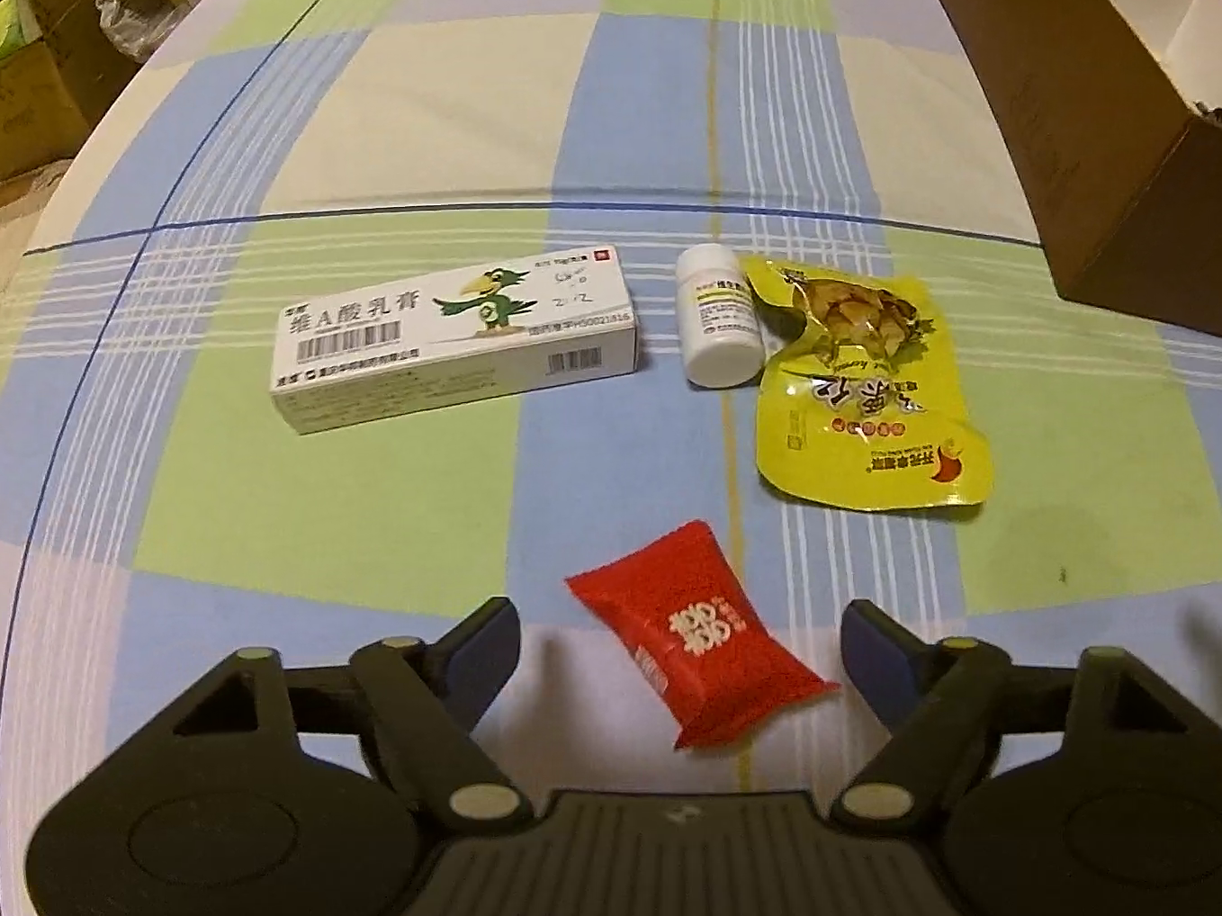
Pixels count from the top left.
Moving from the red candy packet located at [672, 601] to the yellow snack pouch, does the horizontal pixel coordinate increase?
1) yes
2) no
1
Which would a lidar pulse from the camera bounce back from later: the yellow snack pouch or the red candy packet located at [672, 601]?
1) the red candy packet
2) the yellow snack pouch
2
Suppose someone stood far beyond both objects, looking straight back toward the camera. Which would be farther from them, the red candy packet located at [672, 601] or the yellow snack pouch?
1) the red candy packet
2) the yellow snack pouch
1
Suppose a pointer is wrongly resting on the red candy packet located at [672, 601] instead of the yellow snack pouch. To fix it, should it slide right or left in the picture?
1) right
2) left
1
